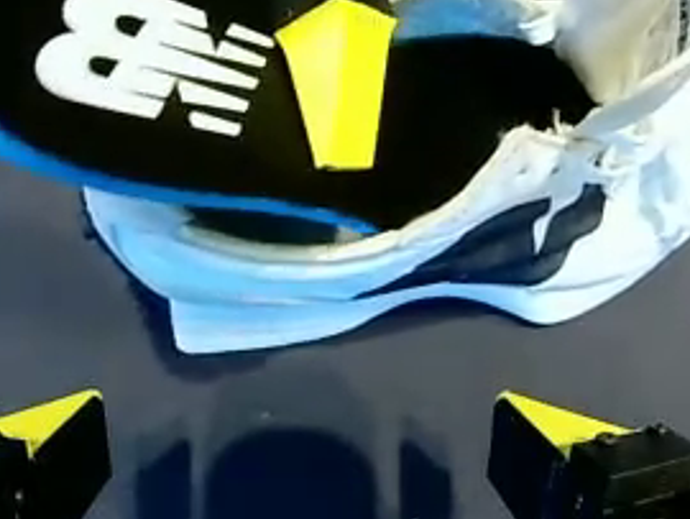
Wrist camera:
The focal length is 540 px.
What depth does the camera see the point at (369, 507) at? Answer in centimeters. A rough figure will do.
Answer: 20
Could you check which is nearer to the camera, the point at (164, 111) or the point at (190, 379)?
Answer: point at (164, 111)
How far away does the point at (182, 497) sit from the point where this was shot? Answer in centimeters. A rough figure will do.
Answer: 20
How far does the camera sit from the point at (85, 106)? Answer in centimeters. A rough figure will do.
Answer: 8
